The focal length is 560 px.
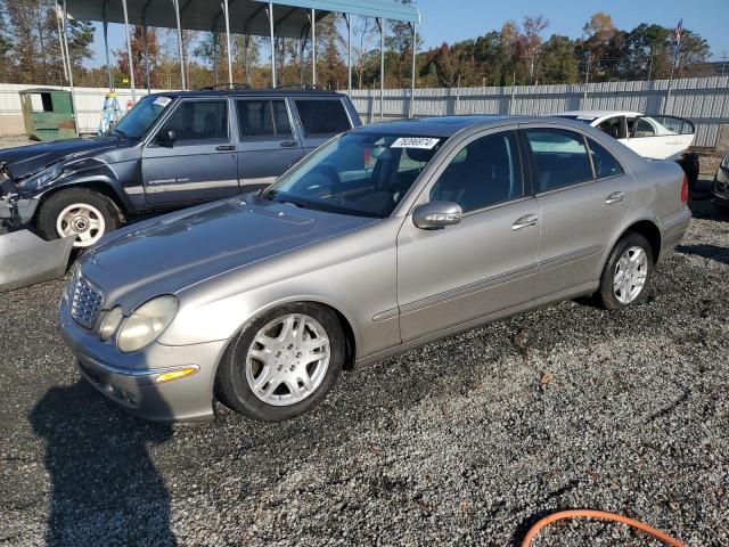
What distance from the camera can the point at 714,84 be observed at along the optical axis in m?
18.2

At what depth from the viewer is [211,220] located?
364 centimetres

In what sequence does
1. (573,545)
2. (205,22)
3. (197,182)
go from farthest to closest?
(205,22) → (197,182) → (573,545)

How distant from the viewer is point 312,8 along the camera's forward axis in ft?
49.5

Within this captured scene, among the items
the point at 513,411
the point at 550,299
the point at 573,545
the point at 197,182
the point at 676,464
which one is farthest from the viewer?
the point at 197,182

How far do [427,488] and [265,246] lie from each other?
1.48 meters

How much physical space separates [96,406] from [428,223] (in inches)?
86.8

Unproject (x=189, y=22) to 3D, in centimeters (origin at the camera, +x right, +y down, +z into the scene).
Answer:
(-582, -835, 1850)

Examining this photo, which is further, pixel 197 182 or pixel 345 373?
pixel 197 182

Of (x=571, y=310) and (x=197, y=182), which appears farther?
(x=197, y=182)

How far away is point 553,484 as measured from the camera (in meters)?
2.55

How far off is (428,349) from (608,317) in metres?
1.61

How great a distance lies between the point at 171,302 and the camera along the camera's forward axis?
2.69 meters

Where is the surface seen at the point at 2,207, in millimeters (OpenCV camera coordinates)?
(-3822, -692, 5879)

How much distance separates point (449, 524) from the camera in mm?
2320

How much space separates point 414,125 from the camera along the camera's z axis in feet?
13.3

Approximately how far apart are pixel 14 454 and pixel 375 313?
1.98 meters

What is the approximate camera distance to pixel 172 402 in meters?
2.68

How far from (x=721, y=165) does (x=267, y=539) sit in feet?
29.2

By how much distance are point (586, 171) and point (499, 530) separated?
2842 mm

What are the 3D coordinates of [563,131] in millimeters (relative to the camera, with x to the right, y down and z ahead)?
(1501, -1071, 4199)

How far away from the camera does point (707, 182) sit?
39.7 feet
